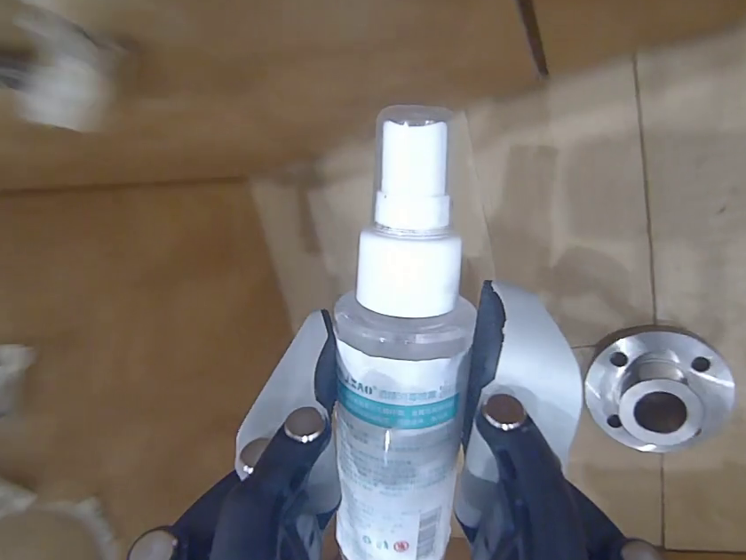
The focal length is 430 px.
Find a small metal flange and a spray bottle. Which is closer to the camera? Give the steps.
Small metal flange: at (659, 390), depth: about 15.7 cm
Spray bottle: at (407, 325), depth: about 10.0 cm
Compare the depths: 10.0 < 15.7
Closer to the camera: spray bottle
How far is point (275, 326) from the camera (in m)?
0.222
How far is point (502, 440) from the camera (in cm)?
8.3
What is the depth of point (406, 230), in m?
0.095
